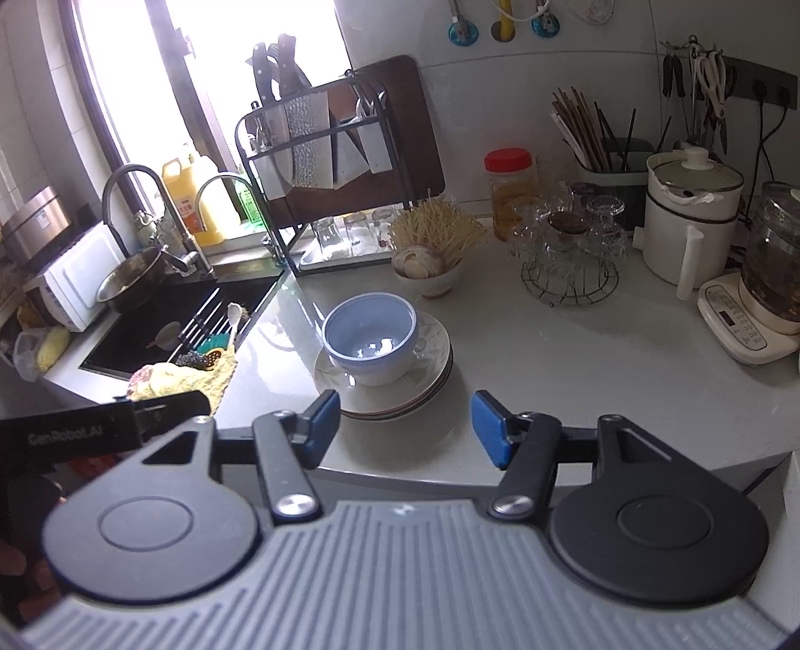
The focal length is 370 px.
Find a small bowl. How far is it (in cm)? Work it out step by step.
Location: (370, 335)
Edge pixels: (323, 344), (418, 335)
Size in the image = sqrt((418 - 323)^2 + (344 - 335)^2) = 95 px
Real size: about 12.0 cm
Depth = focal length * real size / size in the image = 370 * 12.0 / 95 = 46.7 cm
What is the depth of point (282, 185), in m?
0.671
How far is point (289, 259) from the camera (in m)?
0.768
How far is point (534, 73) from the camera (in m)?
0.569
